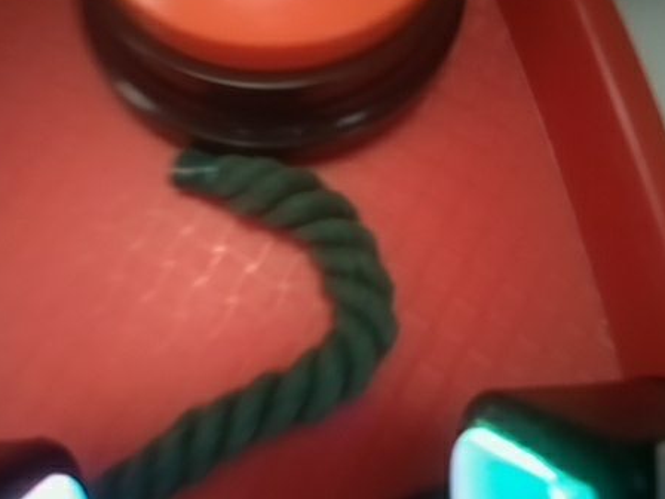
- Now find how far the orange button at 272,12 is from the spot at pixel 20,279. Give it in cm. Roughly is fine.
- 8 cm
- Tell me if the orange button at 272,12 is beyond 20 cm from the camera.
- No
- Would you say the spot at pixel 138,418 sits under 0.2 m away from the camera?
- Yes
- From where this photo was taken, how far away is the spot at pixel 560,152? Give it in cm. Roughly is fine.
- 12 cm
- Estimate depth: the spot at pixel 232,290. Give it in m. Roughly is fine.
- 0.11 m
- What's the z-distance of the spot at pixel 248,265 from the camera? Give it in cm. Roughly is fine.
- 11 cm
